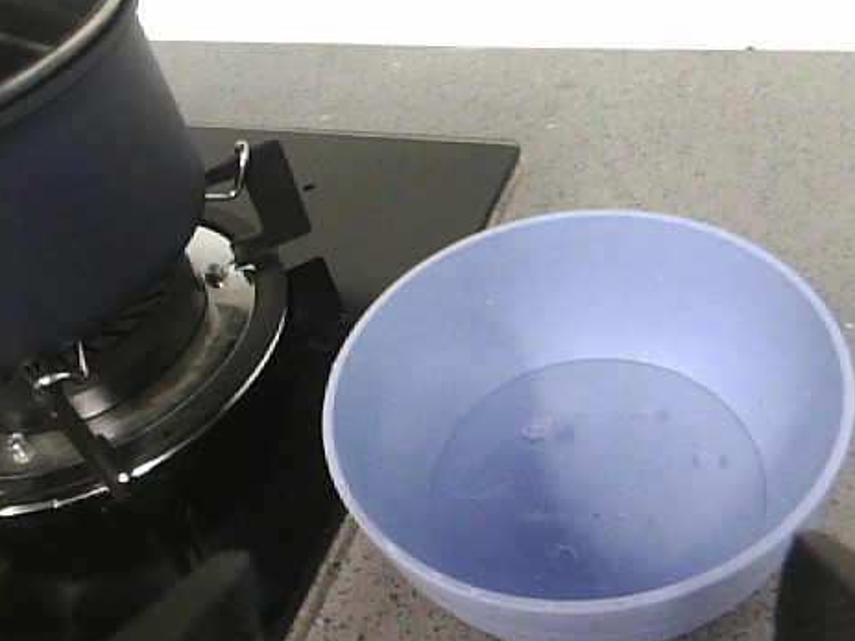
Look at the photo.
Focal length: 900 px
What left-right shift would put the TCP in line with the pot @ x=61, y=159? Tell me briefly. The left/right displacement of the pot @ x=61, y=159 relative to the tool tip is 134 mm left.
What is the remaining forward travel for the fingers to reach the pot @ x=61, y=159? Tell me briefly. The approach-axis offset between the TCP and the pot @ x=61, y=159 is 177 mm.
